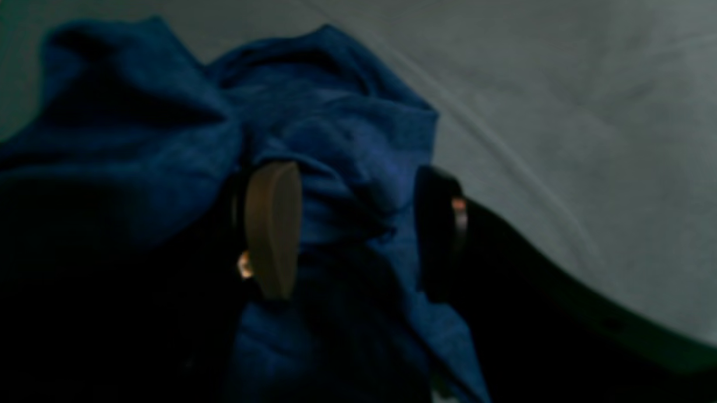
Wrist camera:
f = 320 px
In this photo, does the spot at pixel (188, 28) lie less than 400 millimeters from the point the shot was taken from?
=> Yes.
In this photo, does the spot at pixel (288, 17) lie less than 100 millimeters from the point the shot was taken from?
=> No.
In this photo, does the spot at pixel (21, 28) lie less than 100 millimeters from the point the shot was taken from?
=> No.
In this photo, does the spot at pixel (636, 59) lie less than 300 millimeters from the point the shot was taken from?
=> Yes.
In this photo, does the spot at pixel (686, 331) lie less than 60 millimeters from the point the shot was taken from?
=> No.
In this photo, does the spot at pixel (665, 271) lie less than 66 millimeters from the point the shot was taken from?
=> No.
